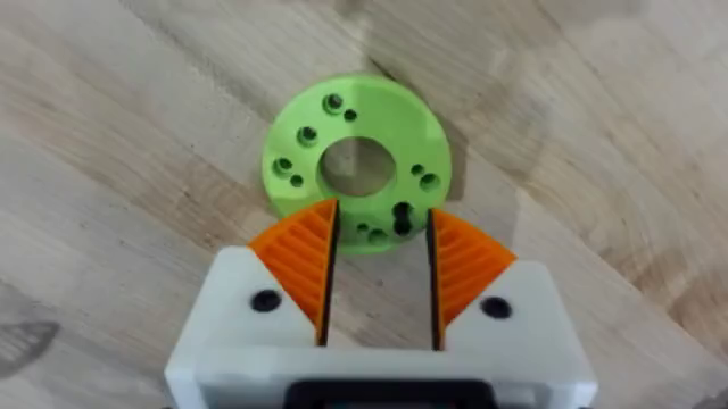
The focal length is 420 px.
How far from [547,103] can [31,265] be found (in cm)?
29.2

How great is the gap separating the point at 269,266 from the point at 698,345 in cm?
27.9

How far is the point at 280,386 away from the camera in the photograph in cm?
11.4

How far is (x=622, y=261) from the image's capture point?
0.240m

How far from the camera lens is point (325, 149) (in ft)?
0.681

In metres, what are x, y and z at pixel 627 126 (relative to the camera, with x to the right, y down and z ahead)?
(0.130, -0.036, 0.209)

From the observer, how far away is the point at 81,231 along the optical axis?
8.91 inches

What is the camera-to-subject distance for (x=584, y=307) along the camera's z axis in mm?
252

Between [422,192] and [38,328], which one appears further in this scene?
[38,328]

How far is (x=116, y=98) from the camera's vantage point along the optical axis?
19.9 cm

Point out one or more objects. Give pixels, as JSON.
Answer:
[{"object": "ring", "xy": [358, 160]}]

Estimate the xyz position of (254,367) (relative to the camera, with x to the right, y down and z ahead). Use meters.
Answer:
(-0.032, 0.047, 0.116)

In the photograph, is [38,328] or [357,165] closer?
[357,165]

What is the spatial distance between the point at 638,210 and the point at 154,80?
258mm

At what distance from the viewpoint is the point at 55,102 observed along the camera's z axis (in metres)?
0.199

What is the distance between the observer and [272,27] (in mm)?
188

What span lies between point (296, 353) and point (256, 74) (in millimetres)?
133
